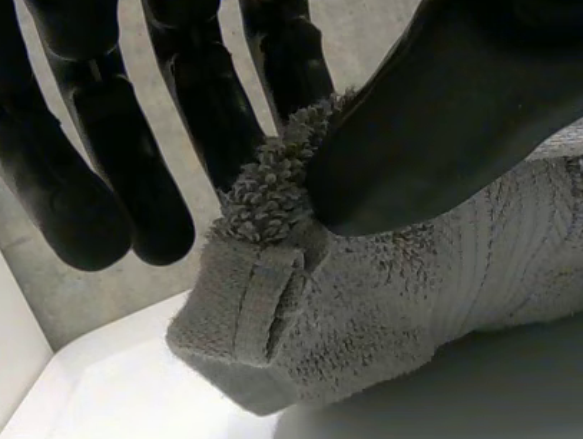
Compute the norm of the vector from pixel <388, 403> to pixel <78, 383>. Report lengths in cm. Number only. 33.6
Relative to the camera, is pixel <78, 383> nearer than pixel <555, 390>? nope
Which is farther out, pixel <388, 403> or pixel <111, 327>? pixel <111, 327>
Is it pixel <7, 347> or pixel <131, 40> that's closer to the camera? pixel <7, 347>
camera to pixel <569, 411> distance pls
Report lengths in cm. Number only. 20.9
